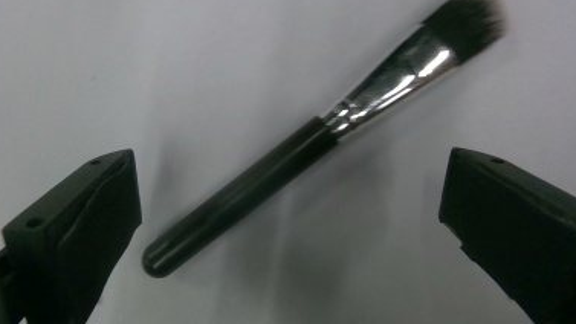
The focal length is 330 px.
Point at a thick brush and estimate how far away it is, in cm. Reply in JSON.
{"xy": [313, 136], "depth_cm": 10.4}
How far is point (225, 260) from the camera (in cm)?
11.5
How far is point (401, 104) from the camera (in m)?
0.11
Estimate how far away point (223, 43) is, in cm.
11.3
